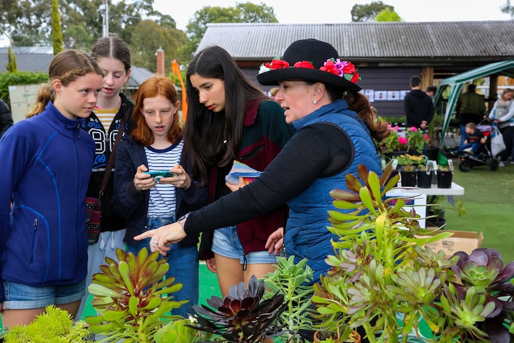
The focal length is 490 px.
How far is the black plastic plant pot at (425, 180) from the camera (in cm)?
511.3
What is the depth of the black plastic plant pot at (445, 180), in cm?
510.9
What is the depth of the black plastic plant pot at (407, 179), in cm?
516.0
